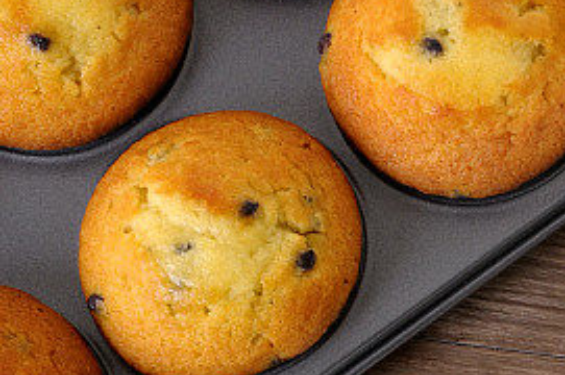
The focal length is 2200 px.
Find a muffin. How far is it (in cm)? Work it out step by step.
Position in the image: (219, 246)
Opposite edges: (101, 328), (338, 167)
Apparent size = sqrt((338 - 101)^2 + (328 - 167)^2) = 287 px
Actual size: about 7.4 cm
Distance = focal length * actual size / apparent size = 2200 * 7.4 / 287 = 56.7 cm
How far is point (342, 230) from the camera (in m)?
0.579
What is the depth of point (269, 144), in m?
0.574
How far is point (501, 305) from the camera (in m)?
0.617
